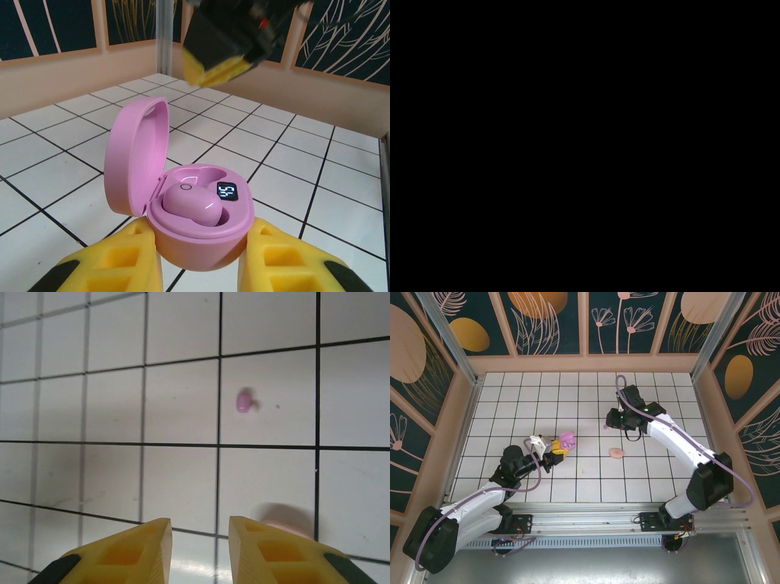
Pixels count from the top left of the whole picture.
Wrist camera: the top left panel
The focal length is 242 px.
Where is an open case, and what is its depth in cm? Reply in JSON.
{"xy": [131, 158], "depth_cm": 6.7}
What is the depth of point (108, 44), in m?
0.678
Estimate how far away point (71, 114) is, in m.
0.552
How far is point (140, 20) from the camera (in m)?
0.748
